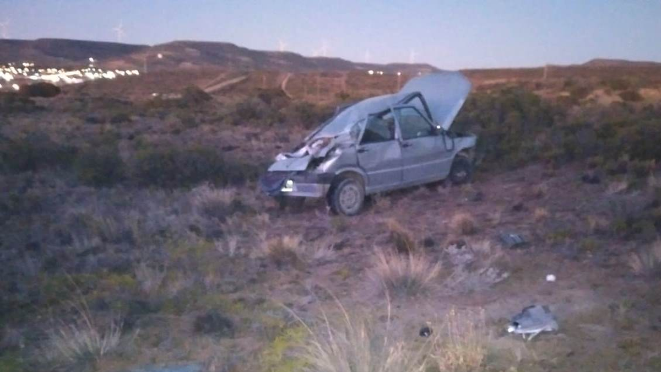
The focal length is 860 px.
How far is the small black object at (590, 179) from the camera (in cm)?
1600.8
